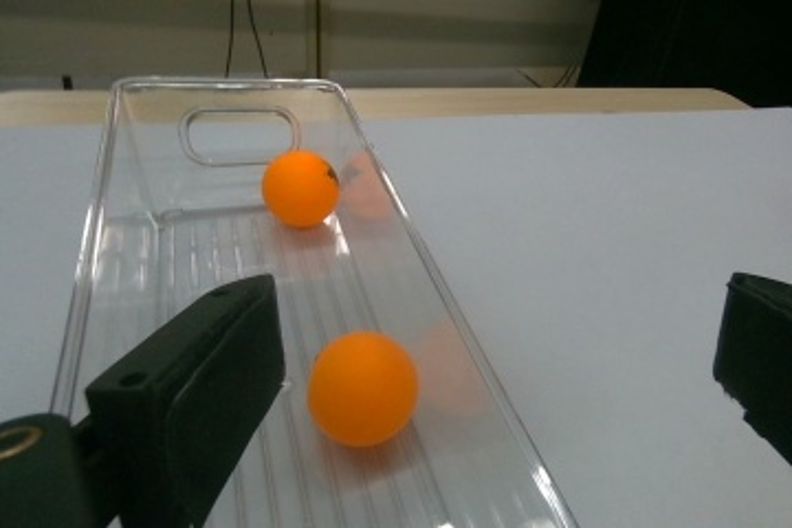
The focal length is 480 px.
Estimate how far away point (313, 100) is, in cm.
24.7
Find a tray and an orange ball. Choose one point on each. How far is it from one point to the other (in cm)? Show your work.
Tray: at (181, 236), depth ~ 24.8 cm
Orange ball: at (361, 390), depth ~ 15.8 cm
Difference across the image ~ 12.4 cm
Depth difference = 24.8 - 15.8 = 9.0 cm
Straight-line distance = sqrt(difference across the image**2 + depth difference**2) = sqrt(12.4**2 + 9.0**2) = 15.3 cm
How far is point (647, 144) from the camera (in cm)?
43.8
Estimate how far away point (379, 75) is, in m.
1.627
